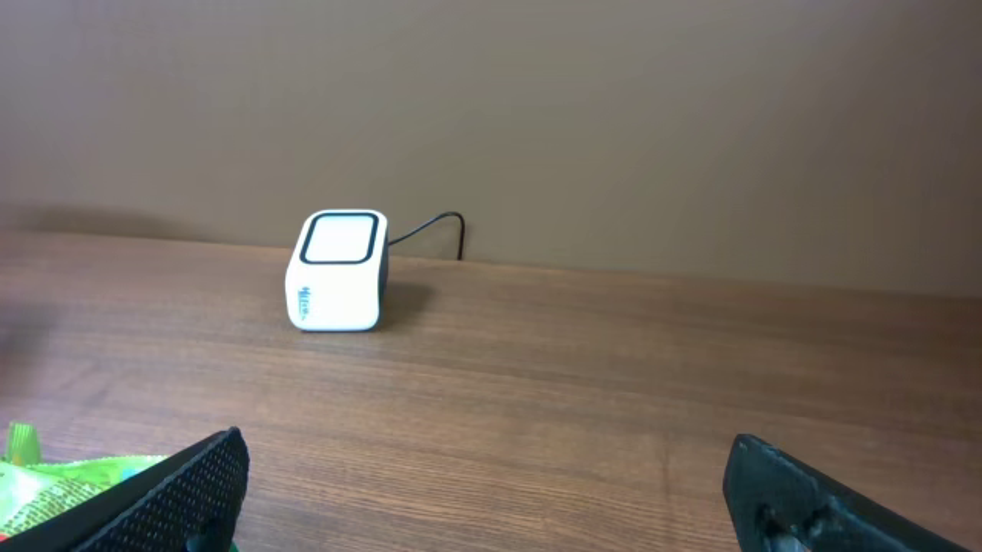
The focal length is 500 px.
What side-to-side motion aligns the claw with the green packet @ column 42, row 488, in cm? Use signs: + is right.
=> -23.8
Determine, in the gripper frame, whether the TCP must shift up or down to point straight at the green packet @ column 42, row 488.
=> down
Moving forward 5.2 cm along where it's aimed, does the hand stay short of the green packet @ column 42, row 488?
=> yes
